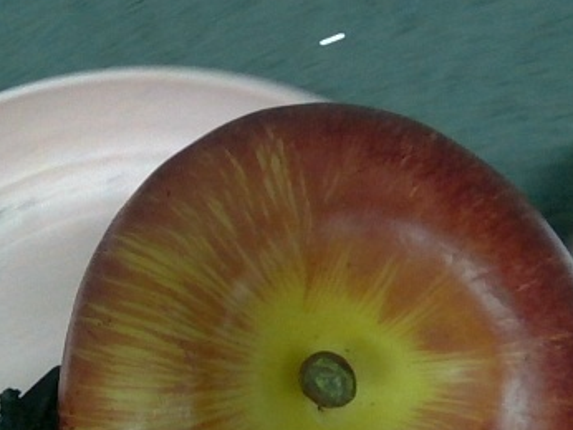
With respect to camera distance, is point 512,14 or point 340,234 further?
point 512,14

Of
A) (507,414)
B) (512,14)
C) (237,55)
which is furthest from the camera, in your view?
(512,14)

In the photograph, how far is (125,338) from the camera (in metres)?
0.077

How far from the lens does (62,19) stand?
228mm

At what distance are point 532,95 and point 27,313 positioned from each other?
0.599 feet

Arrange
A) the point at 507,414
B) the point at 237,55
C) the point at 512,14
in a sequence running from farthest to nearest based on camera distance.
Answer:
the point at 512,14
the point at 237,55
the point at 507,414

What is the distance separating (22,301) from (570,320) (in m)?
0.149

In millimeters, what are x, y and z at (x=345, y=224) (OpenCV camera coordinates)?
(7, 1, 80)

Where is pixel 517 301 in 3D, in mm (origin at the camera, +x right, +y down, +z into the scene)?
(27, 10, 78)

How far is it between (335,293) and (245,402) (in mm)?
16

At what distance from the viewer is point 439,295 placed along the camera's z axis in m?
0.078

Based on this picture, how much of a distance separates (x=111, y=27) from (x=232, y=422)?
0.611 feet

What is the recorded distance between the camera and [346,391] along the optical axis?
7.4 cm

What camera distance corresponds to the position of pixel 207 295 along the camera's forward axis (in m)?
0.078

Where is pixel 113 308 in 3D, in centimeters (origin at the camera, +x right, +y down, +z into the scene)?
(-2.1, 1.1, 7.9)

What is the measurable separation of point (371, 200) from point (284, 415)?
2.8cm

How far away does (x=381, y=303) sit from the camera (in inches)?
3.05

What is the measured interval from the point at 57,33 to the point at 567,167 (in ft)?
0.583

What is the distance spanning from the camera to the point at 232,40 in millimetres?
232

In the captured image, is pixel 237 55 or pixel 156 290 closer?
pixel 156 290

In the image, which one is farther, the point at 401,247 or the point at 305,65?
the point at 305,65

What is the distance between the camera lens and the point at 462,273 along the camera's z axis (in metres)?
0.078

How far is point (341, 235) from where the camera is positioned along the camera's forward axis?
0.080 metres
